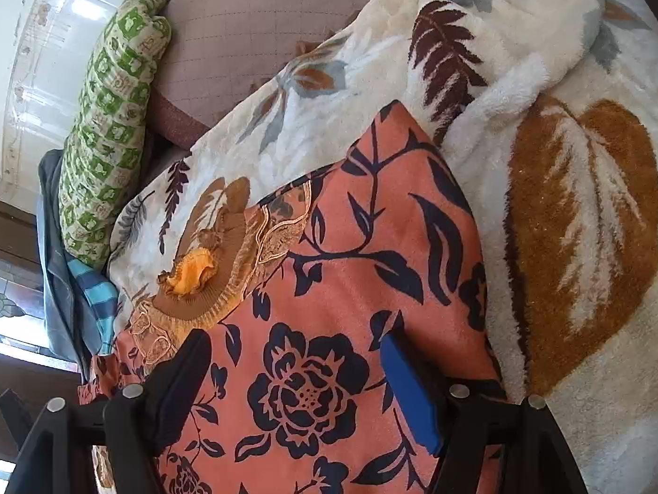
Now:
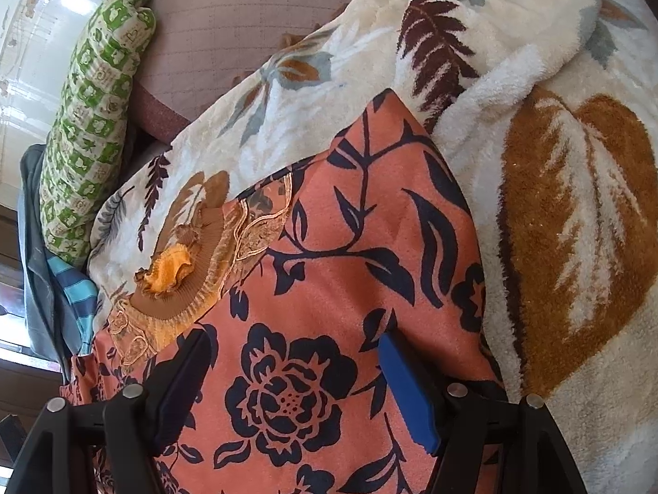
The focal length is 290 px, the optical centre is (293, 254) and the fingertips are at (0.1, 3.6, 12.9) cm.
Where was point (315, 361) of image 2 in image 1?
[331, 357]
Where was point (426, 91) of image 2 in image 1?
[436, 102]
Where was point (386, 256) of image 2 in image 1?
[393, 259]
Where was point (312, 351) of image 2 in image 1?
[329, 348]
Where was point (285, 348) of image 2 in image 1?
[305, 346]
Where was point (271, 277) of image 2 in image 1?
[291, 279]
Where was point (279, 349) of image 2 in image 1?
[299, 347]
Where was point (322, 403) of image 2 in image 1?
[338, 398]
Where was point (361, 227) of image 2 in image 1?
[371, 231]
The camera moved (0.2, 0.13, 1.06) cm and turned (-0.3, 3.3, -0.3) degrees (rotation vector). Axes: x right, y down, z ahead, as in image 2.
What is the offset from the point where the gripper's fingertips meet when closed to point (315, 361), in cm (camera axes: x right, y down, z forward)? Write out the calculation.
Match in image 1: (331, 357)
Lens distortion: small
Without the rotation = (331, 357) rotated by (0.3, -3.3, 0.3) degrees = (314, 355)
Parallax in y = 355 - 361 = -6 px, too small to triangulate
Estimated depth: about 12.8 cm
Right of the camera: about 1.0 cm
Down from the camera: about 5.0 cm
Offset = (right, down, depth) - fingertips = (1.0, 5.0, 12.8) - (0.1, 3.6, 12.9) = (0.9, 1.4, -0.1) cm
If I closed now, would that point be between the fingertips? maybe
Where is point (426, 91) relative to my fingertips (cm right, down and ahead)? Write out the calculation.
Match in image 1: (436, 102)
Lens distortion: noticeable, but triangulation still works here
Without the rotation = (436, 102) rotated by (0.3, -3.3, 0.3) degrees = (417, 105)
Parallax in y = 105 - 91 = 14 px
Pixels from centre = 105 - 254 = -149 px
Depth = (focal length * move down - pixels from centre * move ahead) / parallax = (290 * 0.13 - (-149) * 1.06) / 14 = (37.7 - (-157.94)) / 14 = 195.64 / 14 = 14.0 cm
Right of the camera: about 7.9 cm
Down from the camera: about -9.7 cm
Offset = (right, down, depth) - fingertips = (7.9, -9.7, 14.0) - (0.1, 3.6, 12.9) = (7.8, -13.3, 1.1) cm
If I closed now, would that point be between the fingertips? no
